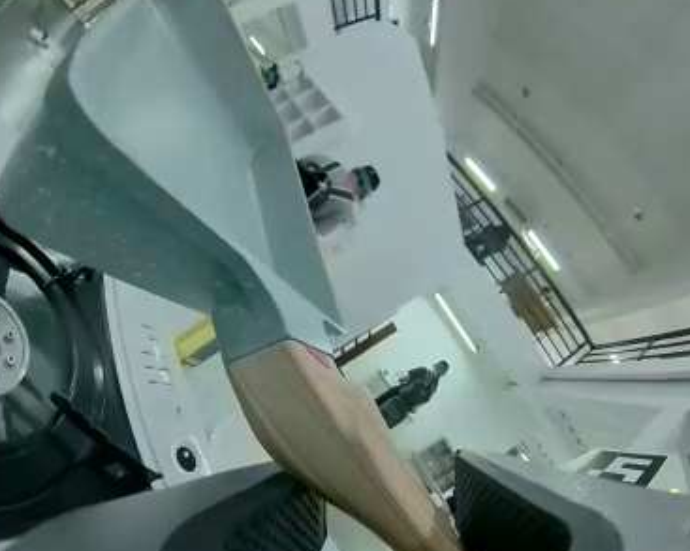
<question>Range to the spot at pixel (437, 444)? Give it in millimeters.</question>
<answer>4080</answer>
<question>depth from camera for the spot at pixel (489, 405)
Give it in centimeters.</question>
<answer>416.2</answer>
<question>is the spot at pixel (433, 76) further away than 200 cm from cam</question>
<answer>Yes.</answer>
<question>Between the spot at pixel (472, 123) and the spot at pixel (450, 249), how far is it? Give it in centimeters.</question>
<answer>576.4</answer>
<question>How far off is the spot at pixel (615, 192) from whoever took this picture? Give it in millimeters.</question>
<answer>3764</answer>
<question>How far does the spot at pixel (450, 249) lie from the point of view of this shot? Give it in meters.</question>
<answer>2.490</answer>
